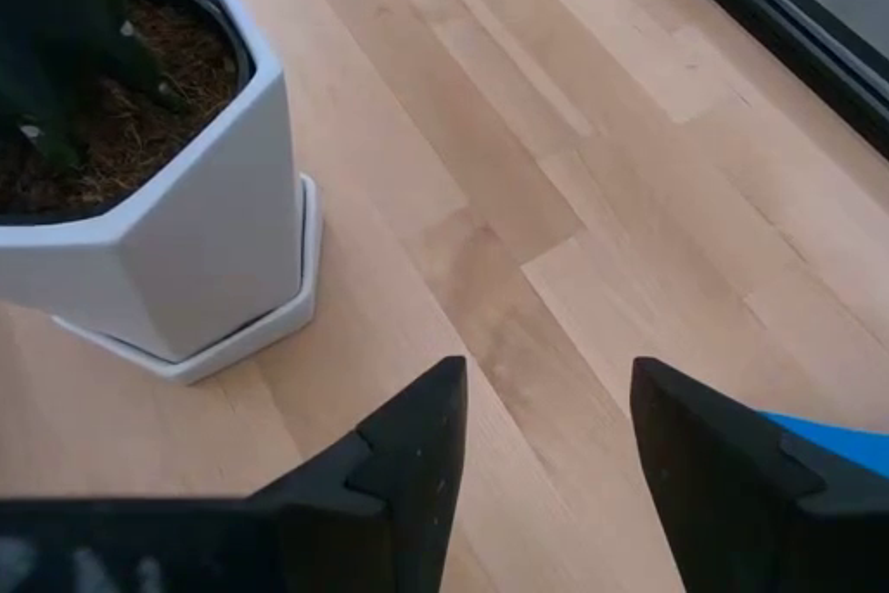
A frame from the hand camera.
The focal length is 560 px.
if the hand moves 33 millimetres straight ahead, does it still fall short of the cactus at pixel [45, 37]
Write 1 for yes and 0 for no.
1

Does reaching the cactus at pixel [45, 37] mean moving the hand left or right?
left

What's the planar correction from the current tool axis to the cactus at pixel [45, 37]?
135 millimetres left / 65 millimetres up

